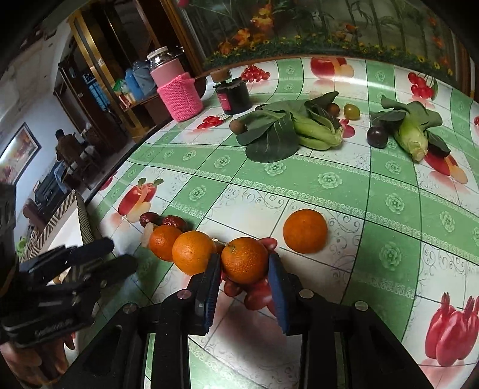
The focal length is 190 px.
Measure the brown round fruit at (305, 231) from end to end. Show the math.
Physical size: about 3.0 cm
Edge pixels: (305, 208), (305, 253)
Size in the image = 253 - 208 = 45 px
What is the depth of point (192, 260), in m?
0.12
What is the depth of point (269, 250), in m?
0.14
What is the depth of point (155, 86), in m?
1.13
